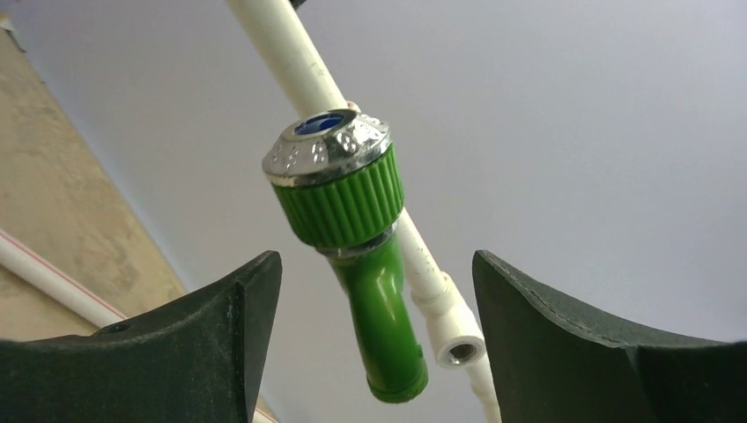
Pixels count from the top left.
is the silver cap seen at (x=333, y=143) left of the jaws
=> yes
